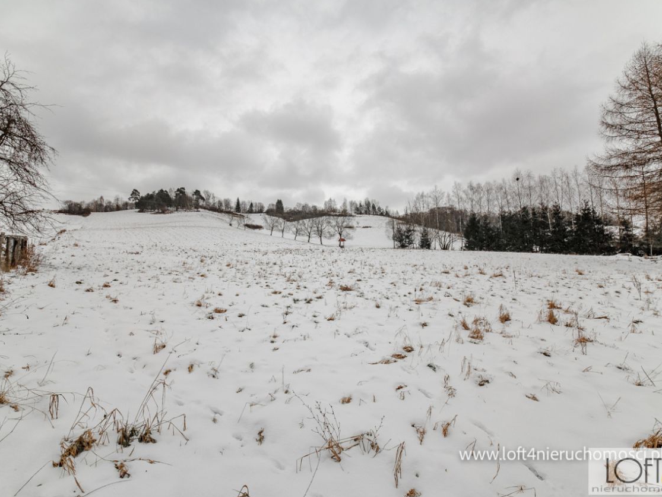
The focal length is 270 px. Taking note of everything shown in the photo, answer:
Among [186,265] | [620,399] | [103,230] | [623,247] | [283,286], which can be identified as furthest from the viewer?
[103,230]

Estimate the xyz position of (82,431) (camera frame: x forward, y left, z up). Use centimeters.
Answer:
(256, 238, -175)

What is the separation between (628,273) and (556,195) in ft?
135

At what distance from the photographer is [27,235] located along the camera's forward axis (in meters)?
9.38

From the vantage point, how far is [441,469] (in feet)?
7.63

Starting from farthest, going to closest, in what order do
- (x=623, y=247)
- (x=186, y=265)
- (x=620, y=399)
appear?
(x=623, y=247)
(x=186, y=265)
(x=620, y=399)

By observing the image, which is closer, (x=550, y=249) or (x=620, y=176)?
(x=620, y=176)

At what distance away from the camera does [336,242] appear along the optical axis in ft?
223

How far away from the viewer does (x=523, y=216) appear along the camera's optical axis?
1601 inches

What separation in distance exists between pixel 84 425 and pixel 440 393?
3879mm

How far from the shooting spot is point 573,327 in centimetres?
542

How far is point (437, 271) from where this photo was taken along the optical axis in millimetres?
12602

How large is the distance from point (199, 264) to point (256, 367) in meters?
11.6

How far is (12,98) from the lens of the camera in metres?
8.10

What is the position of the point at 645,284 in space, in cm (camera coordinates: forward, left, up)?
(935, -1111, -127)

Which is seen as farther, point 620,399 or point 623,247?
point 623,247

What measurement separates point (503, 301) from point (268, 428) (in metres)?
7.37

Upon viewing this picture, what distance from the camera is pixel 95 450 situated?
7.70 feet

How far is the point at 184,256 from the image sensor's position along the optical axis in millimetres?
18699

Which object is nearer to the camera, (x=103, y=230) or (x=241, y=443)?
(x=241, y=443)

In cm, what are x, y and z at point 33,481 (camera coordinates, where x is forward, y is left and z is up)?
(200, 222, -174)

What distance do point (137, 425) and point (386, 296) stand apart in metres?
6.45

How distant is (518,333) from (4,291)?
1156cm
